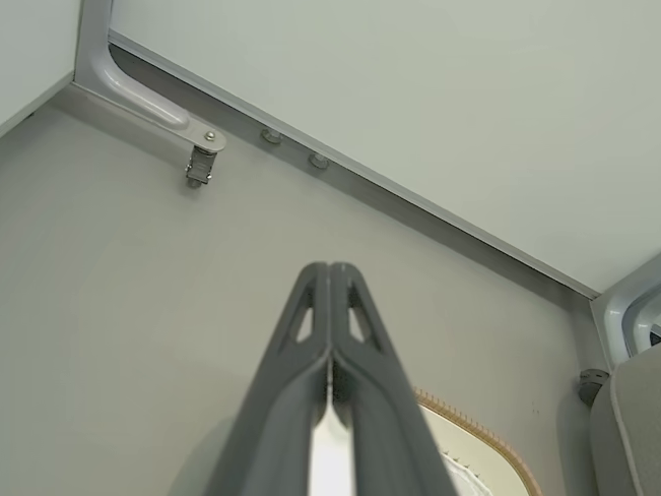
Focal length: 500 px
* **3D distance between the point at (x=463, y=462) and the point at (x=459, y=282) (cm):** 43.0
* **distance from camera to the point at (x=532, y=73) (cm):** 70.4
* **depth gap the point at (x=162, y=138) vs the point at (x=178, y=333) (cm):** 20.6
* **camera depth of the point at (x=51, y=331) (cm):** 51.5
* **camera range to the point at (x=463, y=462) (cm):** 50.4
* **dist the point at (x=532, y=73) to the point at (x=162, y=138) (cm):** 55.7
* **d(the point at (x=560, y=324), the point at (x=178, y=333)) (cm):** 73.2
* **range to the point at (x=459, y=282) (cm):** 89.0
